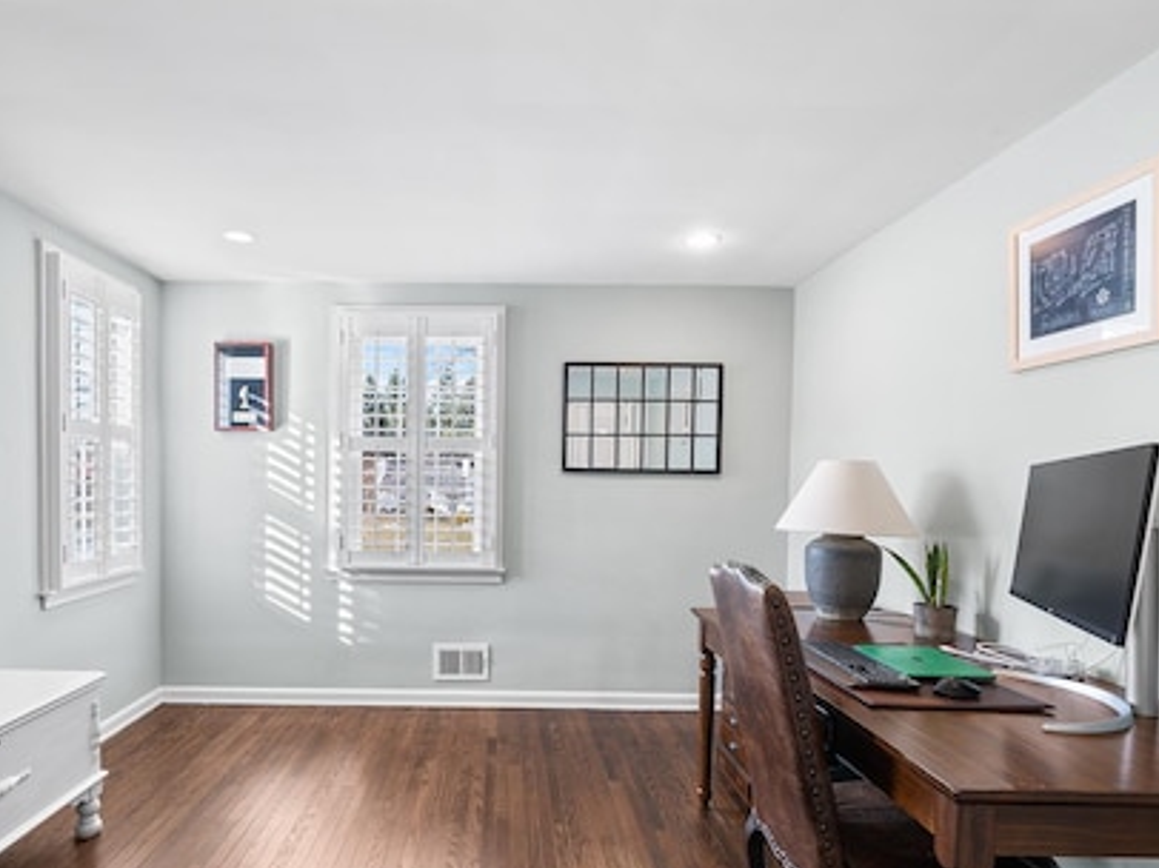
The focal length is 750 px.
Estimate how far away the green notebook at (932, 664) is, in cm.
199.4
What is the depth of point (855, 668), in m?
1.941
